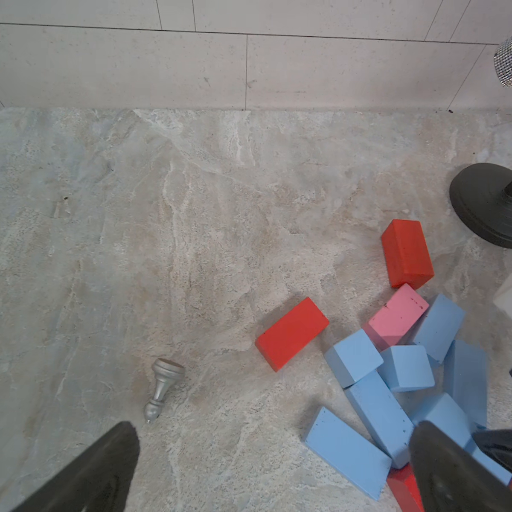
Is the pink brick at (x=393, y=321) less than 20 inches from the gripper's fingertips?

yes

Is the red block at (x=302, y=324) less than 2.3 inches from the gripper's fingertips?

no

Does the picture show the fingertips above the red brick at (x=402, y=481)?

yes

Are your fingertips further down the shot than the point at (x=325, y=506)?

no

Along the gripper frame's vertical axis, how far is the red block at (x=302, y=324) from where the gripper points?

down: 2.3 inches

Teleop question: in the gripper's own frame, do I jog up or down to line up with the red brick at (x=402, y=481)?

down

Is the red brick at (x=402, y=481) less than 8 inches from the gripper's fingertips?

yes

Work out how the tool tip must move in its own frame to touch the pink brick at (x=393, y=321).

right: 4.1 inches, down: 2.5 inches, forward: 5.5 inches

